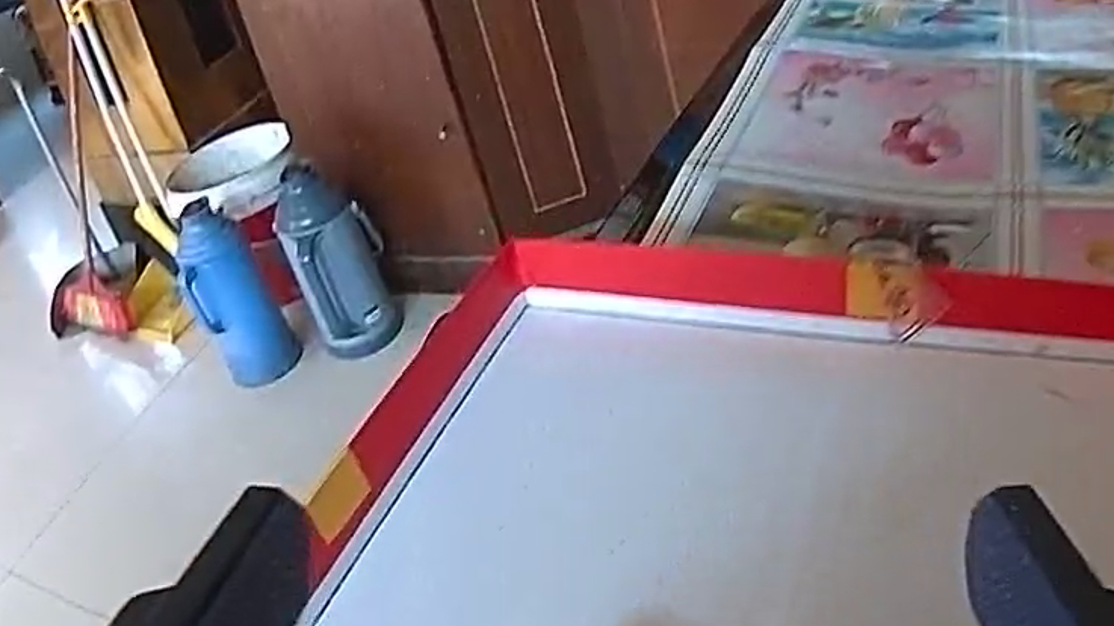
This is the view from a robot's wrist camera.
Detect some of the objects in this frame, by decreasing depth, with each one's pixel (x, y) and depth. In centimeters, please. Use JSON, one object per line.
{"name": "broom", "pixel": [88, 297], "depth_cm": 187.1}
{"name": "white bucket", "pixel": [238, 173], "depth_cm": 168.9}
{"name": "gray thermos", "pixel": [328, 245], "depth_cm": 151.8}
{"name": "blue thermos", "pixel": [221, 283], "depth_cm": 149.8}

